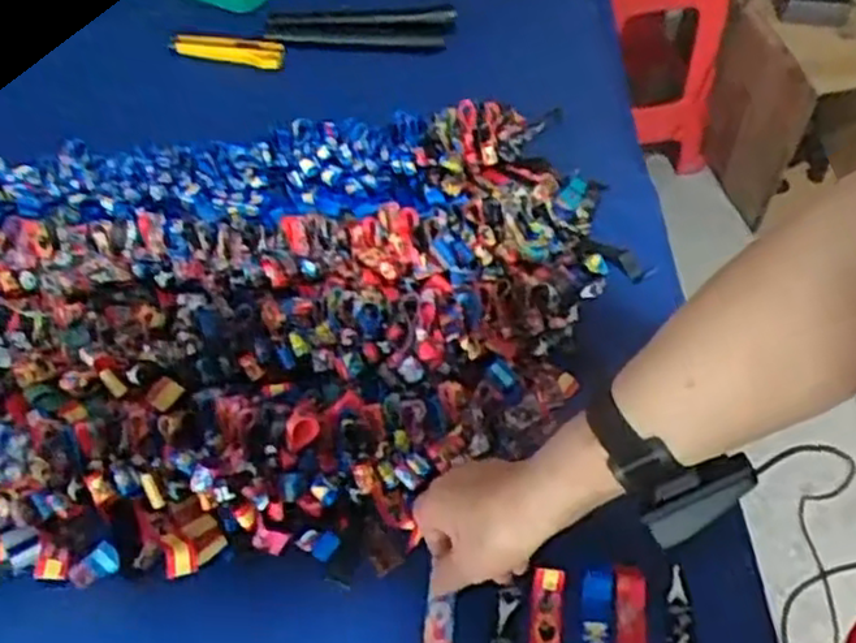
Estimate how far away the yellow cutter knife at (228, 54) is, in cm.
102.3
